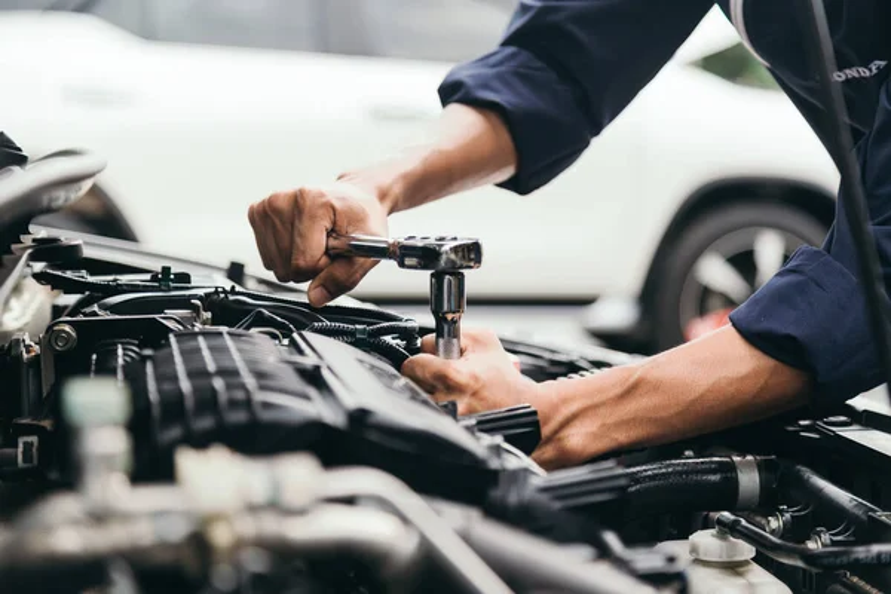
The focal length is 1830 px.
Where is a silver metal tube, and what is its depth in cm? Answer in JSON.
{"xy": [447, 311], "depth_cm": 167.6}
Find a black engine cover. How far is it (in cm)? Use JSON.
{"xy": [299, 409], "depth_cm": 130.7}
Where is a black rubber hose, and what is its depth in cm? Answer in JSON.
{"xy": [685, 484], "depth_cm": 164.6}
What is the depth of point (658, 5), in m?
2.23
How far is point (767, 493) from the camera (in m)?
1.68
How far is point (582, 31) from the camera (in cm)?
222.4
